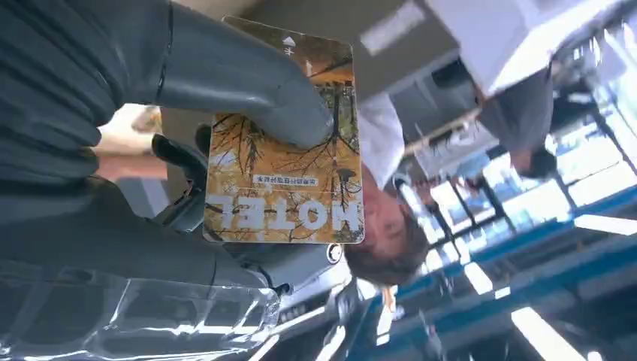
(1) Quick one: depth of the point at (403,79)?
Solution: ~32.0 centimetres.
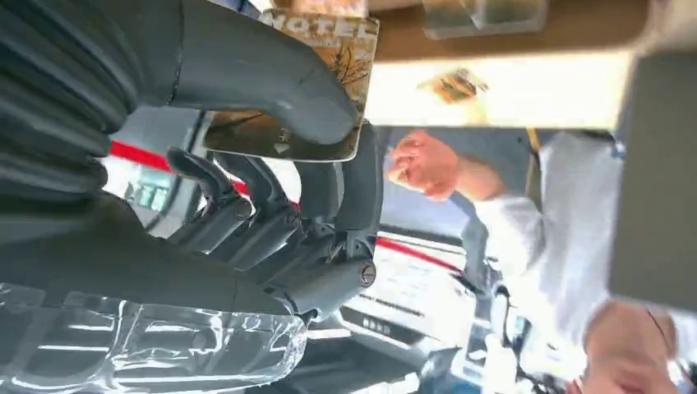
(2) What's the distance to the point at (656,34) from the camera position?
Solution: ~24.0 centimetres.
